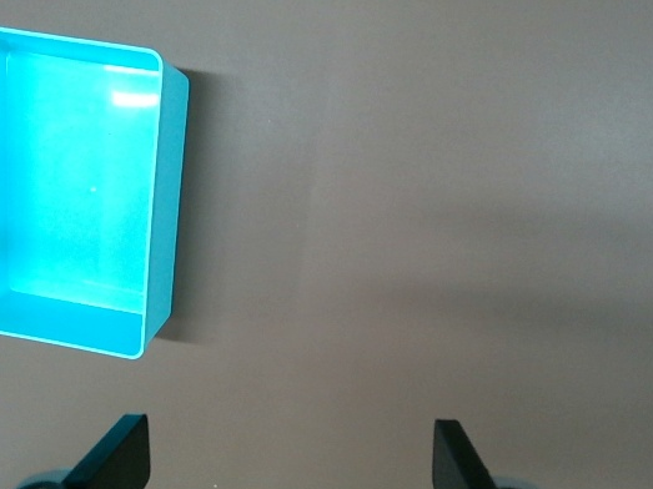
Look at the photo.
The teal bin near (x=162, y=208) has a depth from the camera of 20.9 inches.
The segment joining the teal bin near (x=162, y=208) and the surface at (x=282, y=92) has a length of 7.4 inches.
The distance between the lens and the surface at (x=598, y=99) is 20.9 inches.
Along the camera's viewing axis, the surface at (x=506, y=363) is 23.6 inches out.
Seen from the camera, the surface at (x=579, y=488) lies at a depth of 24.6 inches.
Relative to the camera, the surface at (x=476, y=295) sits at a depth of 23.0 inches.
The depth of the surface at (x=91, y=327) is 22.5 inches.
